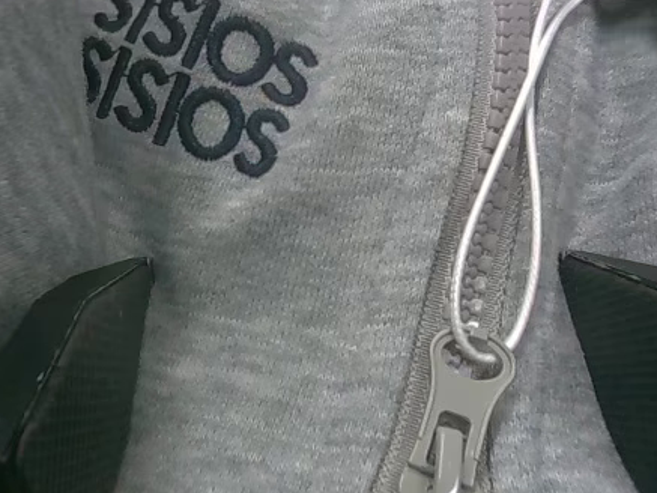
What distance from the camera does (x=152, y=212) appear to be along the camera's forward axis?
0.101 m

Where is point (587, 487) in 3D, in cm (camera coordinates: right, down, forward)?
(3.6, 3.4, 8.6)

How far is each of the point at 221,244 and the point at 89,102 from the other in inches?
1.38

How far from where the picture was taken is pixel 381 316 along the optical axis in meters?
0.095

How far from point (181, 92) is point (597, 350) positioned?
81 millimetres

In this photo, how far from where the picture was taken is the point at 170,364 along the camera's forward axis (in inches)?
3.71

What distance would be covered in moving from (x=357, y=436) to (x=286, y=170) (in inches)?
1.75

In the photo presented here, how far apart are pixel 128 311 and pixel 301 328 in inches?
1.06

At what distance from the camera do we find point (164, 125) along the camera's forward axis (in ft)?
0.340

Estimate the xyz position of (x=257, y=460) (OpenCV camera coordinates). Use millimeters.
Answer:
(-11, 32, 88)

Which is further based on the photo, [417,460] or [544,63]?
[544,63]

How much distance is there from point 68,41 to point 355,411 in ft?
0.229

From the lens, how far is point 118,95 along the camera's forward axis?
0.103 meters

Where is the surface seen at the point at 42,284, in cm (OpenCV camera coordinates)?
(-4.0, 0.5, 8.1)

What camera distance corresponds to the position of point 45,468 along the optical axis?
61 mm

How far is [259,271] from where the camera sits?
0.320 feet

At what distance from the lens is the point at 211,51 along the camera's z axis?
105 mm

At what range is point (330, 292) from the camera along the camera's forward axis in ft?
0.317

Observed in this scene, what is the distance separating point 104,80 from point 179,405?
2.28 inches
